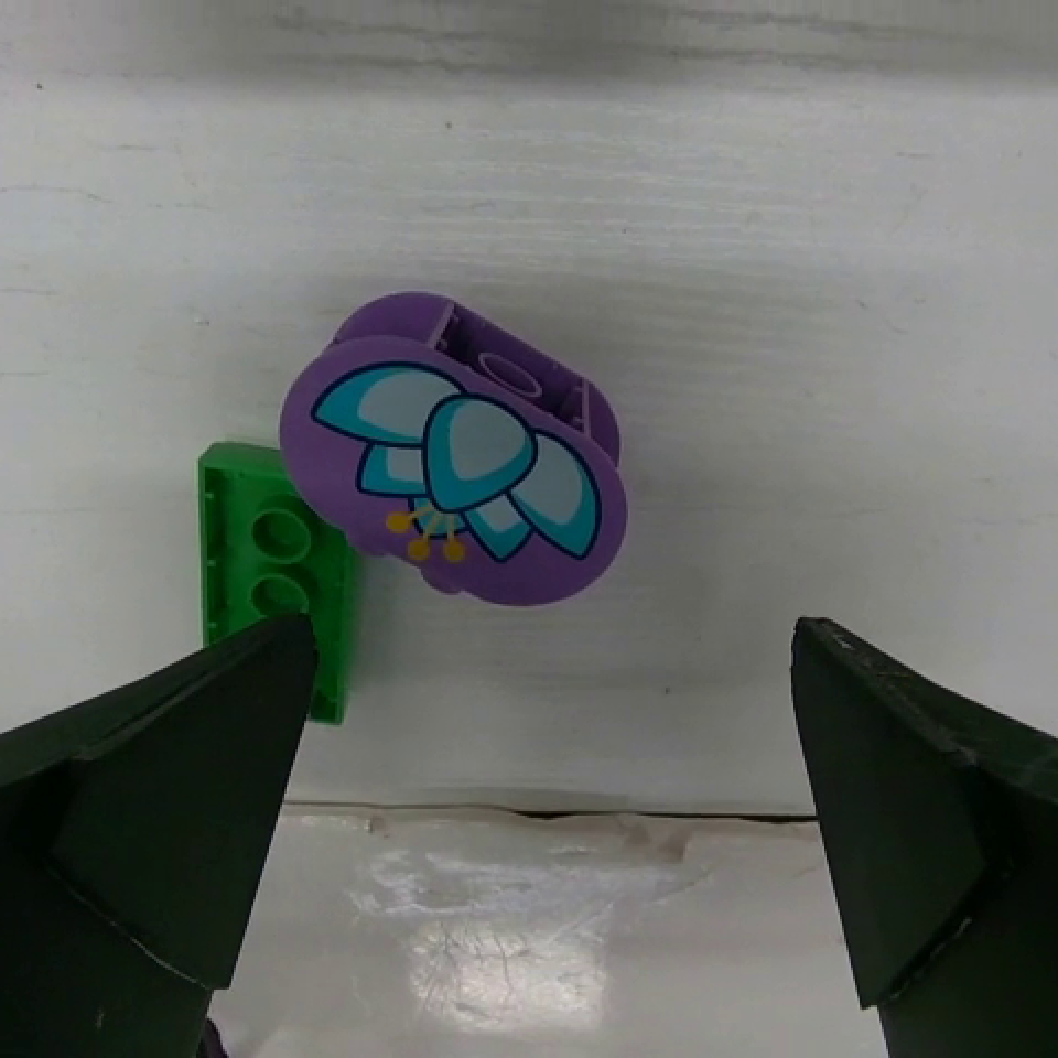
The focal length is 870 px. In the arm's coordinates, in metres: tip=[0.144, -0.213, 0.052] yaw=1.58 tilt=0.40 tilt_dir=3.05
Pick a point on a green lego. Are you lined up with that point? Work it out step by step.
Green lego: at (274, 560)
Spot straight below the gripper: (547, 591)
Gap right in the image ≈ -0.057 m
Gap up in the image ≈ -0.005 m (measured in the arm's xy plane; from this camera angle, the point appears above the landing spot)
Image right, in the arm's axes = (cos(yaw), sin(yaw)) = (cos(1.58), sin(1.58)) = (-0.009, 1.000)
Image up, in the arm's axes = (-sin(yaw), cos(yaw)) = (-1.000, -0.009)
Move = gap right × image right + gap up × image up = -0.057 × (-0.009, 1.000) + (-0.005) × (-1.000, -0.009) = (0.006, -0.057) m
New position = tip + move = (0.144, -0.213) + (0.006, -0.057) = (0.150, -0.270) m
Distance to move = √(0.006² + (-0.057)²) = 0.057 m
Lined up (within 0.02 m)? 0.057 ≥ 0.02, so no
